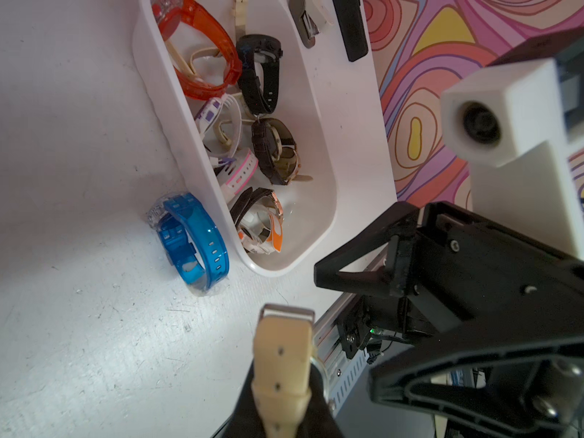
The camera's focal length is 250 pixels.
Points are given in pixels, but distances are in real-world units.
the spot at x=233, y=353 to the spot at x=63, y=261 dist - 7 inches
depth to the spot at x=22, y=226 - 6 inches
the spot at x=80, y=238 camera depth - 6 inches
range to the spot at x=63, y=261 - 6 inches
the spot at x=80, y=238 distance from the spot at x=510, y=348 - 9 inches
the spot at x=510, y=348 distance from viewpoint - 4 inches
